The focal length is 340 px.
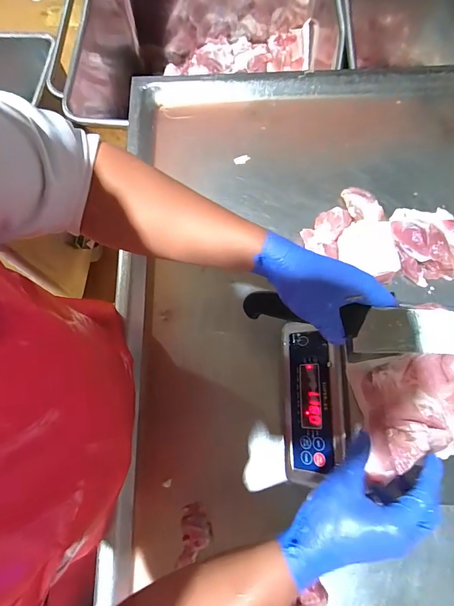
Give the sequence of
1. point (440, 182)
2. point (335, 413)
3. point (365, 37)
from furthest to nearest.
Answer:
point (365, 37), point (440, 182), point (335, 413)

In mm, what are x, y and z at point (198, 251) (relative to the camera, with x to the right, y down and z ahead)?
(-28, -51, 339)

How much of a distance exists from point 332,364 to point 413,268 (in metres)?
0.232

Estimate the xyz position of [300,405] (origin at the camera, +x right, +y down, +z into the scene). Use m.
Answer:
(0.104, 0.144, 0.479)

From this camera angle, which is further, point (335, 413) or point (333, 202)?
point (333, 202)

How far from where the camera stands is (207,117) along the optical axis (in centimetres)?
65.7

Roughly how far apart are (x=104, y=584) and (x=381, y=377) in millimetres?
405

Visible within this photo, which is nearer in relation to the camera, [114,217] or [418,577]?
[114,217]

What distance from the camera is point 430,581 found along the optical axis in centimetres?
45.6

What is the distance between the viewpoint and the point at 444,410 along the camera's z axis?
1.231 ft

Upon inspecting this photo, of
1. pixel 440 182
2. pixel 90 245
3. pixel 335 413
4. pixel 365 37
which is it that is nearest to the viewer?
pixel 335 413

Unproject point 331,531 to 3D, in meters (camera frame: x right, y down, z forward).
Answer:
(0.095, 0.207, 0.308)

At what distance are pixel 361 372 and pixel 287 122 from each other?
19.27 inches

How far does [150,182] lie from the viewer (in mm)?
323

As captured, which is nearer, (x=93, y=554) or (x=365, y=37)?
(x=93, y=554)

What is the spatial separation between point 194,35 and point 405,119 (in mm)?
1008

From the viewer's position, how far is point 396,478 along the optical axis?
1.229 ft

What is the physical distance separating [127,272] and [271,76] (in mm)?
471

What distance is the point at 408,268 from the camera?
55.3cm

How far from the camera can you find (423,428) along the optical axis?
1.142 ft

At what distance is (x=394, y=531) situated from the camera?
0.297 m

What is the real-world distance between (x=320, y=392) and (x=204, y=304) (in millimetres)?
311

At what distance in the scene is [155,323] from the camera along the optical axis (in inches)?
22.20
